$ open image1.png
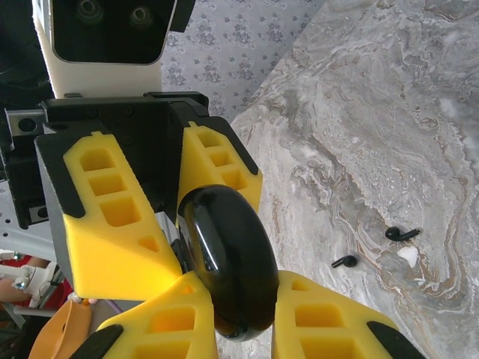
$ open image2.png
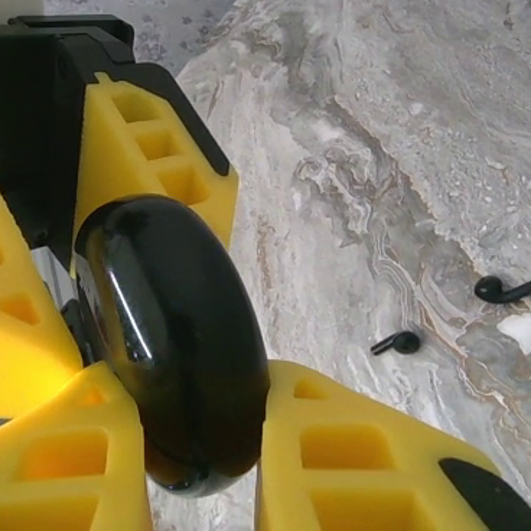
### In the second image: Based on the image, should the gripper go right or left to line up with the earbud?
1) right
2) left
1

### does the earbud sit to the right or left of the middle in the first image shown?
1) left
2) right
2

